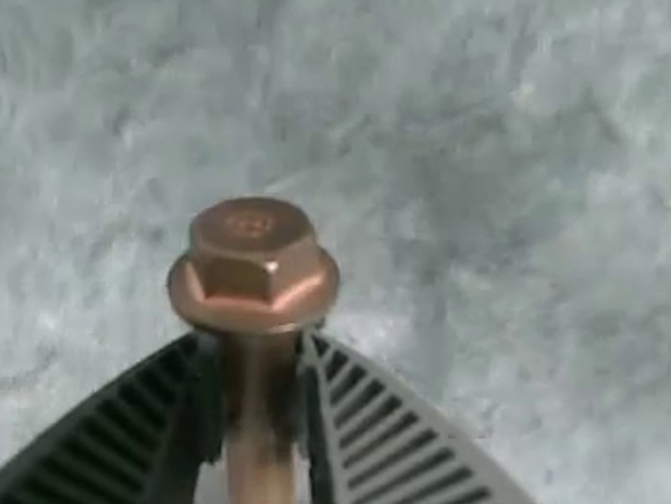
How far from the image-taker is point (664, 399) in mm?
243

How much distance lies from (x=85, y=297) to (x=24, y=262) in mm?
20

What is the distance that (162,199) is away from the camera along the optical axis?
23.3 centimetres

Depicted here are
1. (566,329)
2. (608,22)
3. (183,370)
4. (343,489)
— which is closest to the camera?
(343,489)

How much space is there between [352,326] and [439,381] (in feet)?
0.093

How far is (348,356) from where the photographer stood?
11.7 centimetres

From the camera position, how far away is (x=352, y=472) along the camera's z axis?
96 mm

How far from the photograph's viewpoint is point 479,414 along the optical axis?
245mm

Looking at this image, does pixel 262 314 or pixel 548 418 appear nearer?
pixel 262 314

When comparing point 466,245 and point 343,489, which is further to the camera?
point 466,245

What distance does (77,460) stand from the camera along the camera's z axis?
0.324 ft

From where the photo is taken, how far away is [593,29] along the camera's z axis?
217 millimetres

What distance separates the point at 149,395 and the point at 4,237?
0.470 ft

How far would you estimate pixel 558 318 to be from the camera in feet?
0.776

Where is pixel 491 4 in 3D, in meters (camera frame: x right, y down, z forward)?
(0.038, -0.061, 0.217)

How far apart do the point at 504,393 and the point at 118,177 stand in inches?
4.75

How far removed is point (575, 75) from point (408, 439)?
0.475 ft

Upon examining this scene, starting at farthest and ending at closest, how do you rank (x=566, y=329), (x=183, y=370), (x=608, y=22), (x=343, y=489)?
(x=566, y=329), (x=608, y=22), (x=183, y=370), (x=343, y=489)

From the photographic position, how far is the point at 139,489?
97 mm

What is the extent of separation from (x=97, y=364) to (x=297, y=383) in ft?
0.479

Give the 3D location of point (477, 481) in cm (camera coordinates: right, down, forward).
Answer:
(1.5, 2.4, 9.3)

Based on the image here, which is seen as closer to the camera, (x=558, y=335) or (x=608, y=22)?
(x=608, y=22)

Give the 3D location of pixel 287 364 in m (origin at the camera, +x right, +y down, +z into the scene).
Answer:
(-0.006, 0.015, 0.114)
